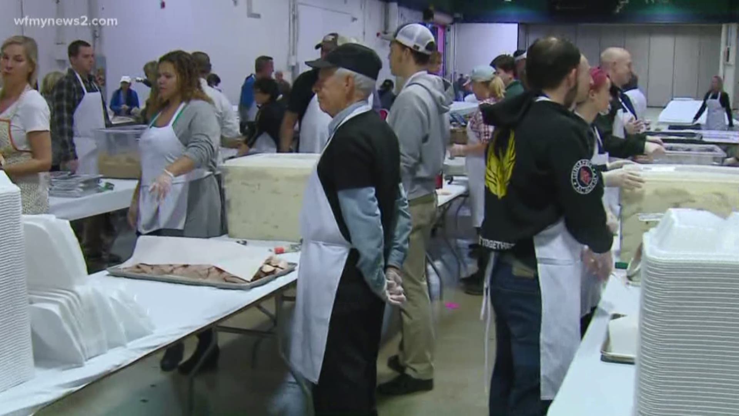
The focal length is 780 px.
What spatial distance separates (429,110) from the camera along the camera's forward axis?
297cm

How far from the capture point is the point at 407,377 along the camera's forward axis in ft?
10.4

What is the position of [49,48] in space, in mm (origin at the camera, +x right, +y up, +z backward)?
(-2227, 1109, -5434)

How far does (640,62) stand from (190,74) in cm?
1498

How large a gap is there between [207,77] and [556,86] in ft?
14.6

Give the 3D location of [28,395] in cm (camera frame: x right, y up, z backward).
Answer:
(-65, -36, -150)

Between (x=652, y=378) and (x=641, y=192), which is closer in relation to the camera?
(x=652, y=378)

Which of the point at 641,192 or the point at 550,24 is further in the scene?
the point at 550,24

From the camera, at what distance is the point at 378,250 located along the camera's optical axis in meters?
2.07

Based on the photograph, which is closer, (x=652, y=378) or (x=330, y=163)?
(x=652, y=378)

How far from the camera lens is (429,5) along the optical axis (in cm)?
1455

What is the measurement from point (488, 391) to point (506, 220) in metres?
0.78

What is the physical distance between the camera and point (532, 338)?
2.02 meters

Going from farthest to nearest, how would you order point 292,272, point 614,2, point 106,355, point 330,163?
point 614,2, point 292,272, point 330,163, point 106,355

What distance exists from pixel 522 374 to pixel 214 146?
1554 millimetres

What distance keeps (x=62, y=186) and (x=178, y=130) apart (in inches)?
38.9

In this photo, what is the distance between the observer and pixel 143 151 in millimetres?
3021

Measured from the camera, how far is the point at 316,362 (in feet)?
7.06

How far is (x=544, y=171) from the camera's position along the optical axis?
6.28 ft

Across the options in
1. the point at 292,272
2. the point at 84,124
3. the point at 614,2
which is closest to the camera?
the point at 292,272

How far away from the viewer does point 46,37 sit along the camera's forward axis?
539cm

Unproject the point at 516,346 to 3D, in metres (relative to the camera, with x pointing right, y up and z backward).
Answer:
(0.39, -0.37, -2.06)

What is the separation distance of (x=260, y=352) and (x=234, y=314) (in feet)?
5.26
